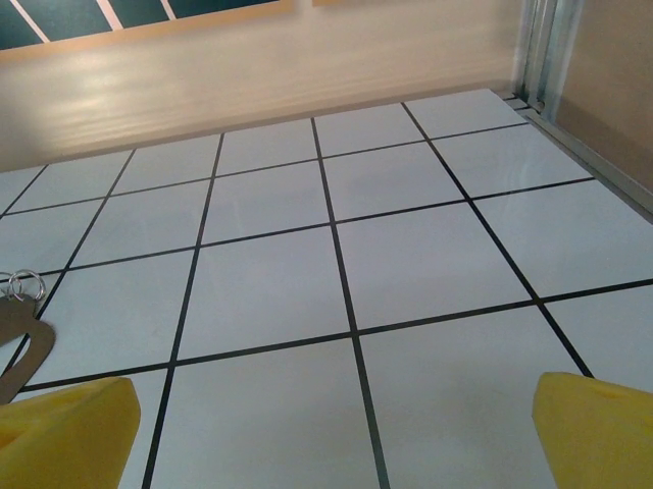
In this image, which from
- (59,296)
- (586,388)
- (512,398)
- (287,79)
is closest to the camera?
(586,388)

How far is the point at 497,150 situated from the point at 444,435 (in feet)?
0.831

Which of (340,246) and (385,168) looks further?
(385,168)

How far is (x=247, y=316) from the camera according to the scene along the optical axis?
0.236 meters

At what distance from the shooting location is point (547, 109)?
45.4cm

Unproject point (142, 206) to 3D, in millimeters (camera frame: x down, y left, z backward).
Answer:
(-37, 160, -349)

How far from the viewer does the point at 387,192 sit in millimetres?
314

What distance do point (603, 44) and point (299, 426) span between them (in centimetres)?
42.8

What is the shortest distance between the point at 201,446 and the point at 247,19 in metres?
0.391

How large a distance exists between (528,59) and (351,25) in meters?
0.203

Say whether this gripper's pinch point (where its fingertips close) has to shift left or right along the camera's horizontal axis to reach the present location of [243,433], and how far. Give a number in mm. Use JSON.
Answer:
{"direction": "left", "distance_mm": 40}

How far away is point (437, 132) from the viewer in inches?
14.82

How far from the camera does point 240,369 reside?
20.9 cm

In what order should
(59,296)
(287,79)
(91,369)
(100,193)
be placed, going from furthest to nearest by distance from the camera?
1. (287,79)
2. (100,193)
3. (59,296)
4. (91,369)

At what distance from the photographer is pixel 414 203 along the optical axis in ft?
0.975

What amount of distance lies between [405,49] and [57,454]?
0.467 m

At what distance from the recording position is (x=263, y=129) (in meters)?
0.437

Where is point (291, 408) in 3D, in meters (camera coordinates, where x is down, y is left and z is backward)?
(0.075, 0.016, -0.189)

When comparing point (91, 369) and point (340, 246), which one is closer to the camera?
point (91, 369)

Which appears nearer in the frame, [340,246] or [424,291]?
[424,291]

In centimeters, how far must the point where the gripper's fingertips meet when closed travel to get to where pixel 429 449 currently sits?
9.6

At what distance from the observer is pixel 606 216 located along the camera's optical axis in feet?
0.847

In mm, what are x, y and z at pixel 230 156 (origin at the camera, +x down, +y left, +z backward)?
(-91, 95, -398)

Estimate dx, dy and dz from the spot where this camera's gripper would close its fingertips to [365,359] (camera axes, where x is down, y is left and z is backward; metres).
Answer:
(0.021, -0.018, -0.110)

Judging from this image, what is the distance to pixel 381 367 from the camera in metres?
0.198

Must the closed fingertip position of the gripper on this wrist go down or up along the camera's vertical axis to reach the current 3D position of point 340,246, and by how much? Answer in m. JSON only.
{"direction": "up", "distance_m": 0.036}

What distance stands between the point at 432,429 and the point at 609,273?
13.9 centimetres
